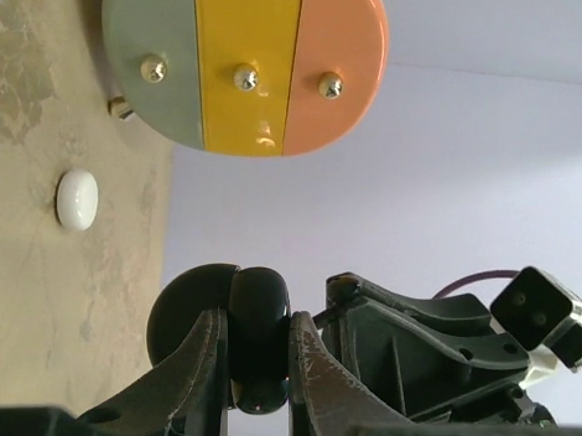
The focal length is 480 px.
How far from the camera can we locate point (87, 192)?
0.384m

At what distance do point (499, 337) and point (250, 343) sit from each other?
20.2cm

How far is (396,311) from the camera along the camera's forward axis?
8.86 inches

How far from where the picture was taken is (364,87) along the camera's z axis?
43.3cm

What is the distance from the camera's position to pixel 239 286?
14.4cm

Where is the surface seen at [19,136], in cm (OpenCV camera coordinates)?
(-17.4, -5.2, 30.7)

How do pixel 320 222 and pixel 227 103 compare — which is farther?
pixel 320 222

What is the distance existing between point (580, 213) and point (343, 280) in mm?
903

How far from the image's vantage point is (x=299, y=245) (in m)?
0.867

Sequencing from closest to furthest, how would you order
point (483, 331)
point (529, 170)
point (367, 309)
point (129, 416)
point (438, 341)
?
point (129, 416)
point (367, 309)
point (438, 341)
point (483, 331)
point (529, 170)

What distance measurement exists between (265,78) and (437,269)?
592mm

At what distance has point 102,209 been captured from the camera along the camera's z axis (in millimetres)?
484

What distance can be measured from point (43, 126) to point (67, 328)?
17.6cm

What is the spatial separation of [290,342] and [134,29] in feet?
1.149

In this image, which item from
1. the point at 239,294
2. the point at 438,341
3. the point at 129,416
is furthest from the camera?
the point at 438,341

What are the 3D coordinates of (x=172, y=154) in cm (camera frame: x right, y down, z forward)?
(-20.9, -11.2, 85.4)

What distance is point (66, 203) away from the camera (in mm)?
367

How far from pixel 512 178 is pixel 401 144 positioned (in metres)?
0.227

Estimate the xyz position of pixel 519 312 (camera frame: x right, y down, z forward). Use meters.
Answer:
(0.142, 0.059, 0.297)

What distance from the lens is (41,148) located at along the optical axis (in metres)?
0.340

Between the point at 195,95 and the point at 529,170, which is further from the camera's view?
the point at 529,170

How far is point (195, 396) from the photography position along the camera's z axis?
0.260 ft

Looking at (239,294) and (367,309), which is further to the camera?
(367,309)
